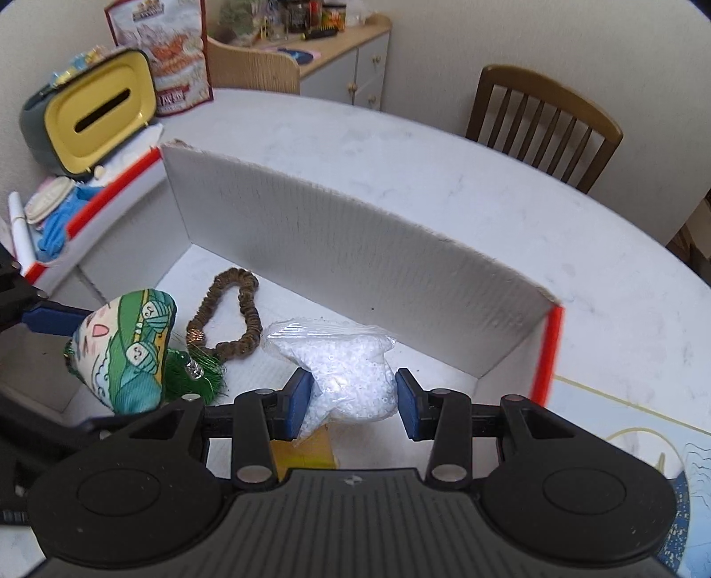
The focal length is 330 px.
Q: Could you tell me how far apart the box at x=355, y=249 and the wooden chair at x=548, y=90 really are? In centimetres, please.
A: I'd say 87.5 centimetres.
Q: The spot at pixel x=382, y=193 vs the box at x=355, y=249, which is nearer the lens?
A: the box at x=355, y=249
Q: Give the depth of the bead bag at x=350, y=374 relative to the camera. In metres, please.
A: Looks like 0.134 metres.
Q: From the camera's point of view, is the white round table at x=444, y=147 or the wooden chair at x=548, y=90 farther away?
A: Looks like the wooden chair.
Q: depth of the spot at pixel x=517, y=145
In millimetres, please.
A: 841 millimetres, roughly.
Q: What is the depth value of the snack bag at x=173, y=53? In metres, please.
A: Roughly 0.331 metres.
